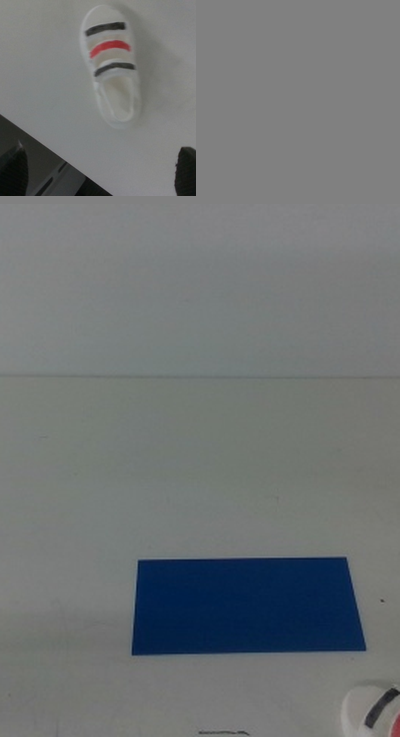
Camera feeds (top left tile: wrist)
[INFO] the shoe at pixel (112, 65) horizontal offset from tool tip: right: 16 millimeters
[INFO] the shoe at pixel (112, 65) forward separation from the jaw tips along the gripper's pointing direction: 130 millimeters
